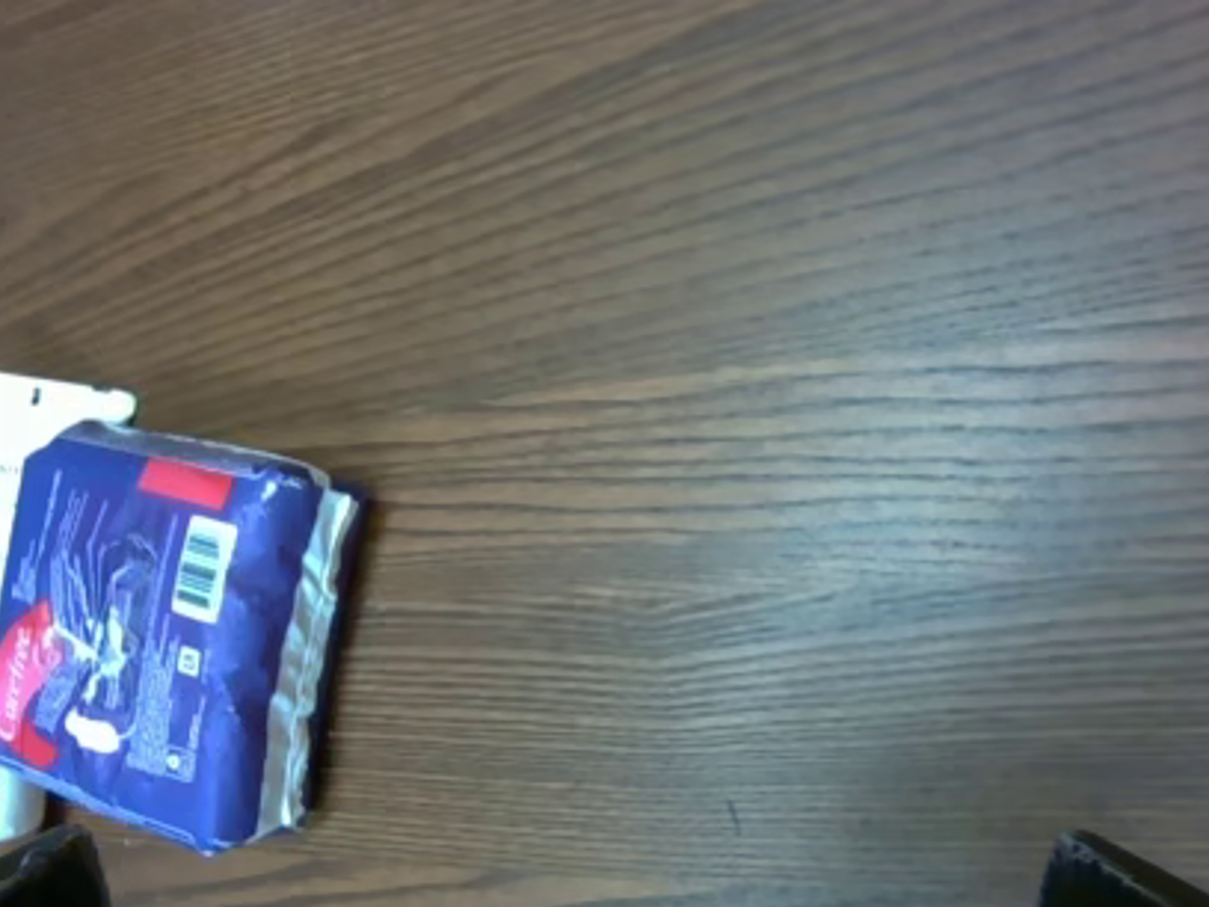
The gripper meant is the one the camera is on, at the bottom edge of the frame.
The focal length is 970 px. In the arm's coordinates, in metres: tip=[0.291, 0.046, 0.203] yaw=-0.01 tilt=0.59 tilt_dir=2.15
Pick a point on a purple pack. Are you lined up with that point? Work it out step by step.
Purple pack: pixel (182, 543)
Going straight down, the gripper lands at: (815, 680)
Offset right in the picture ~ -0.196 m
Offset up in the picture ~ 0.042 m
Picture right, in the arm's axes = (cos(yaw), sin(yaw)) = (cos(-0.01), sin(-0.01)) = (1.000, -0.010)
Picture up, in the arm's axes = (-sin(yaw), cos(yaw)) = (0.010, 1.000)
Move = offset right * picture right + offset up * picture up = -0.196 * (1.000, -0.010) + 0.042 * (0.010, 1.000) = (-0.196, 0.044) m
Goal = tip + move = (0.291, 0.046) + (-0.196, 0.044) = (0.095, 0.090) m
Length of the move = sqrt((-0.196)**2 + 0.044**2) = 0.201 m
Lined up (within 0.02 m)? 0.201 >= 0.02, so no
